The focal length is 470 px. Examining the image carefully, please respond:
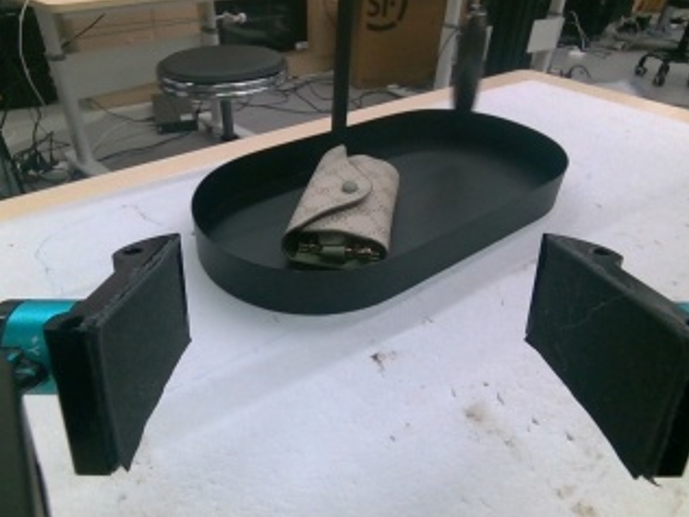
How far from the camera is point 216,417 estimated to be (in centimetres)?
20.4

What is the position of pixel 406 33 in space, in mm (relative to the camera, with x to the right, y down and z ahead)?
(310, -1132, 2397)

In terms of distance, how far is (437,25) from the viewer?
7.600 ft

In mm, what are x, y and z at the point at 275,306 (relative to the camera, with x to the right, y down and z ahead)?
(-38, 26, 257)

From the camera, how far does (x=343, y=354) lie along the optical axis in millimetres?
237

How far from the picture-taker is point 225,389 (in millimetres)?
216

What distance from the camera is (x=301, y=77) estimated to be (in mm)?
2781

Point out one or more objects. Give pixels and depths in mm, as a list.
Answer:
- beige key pouch (345, 210): 288 mm
- black oval tray (509, 203): 307 mm
- black post (345, 51): 342 mm

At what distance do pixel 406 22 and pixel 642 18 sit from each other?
7.494 ft

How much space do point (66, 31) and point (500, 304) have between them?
73.58 inches

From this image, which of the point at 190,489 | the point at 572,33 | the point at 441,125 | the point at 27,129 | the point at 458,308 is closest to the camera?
the point at 190,489

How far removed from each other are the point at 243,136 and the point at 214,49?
2.334 ft

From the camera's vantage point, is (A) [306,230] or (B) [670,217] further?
(B) [670,217]

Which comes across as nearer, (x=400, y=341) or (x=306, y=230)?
(x=400, y=341)

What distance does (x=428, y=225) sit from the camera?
33.6cm

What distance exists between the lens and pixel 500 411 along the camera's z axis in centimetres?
21.5

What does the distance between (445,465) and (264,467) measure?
7.3 cm

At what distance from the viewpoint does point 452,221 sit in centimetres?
34.1
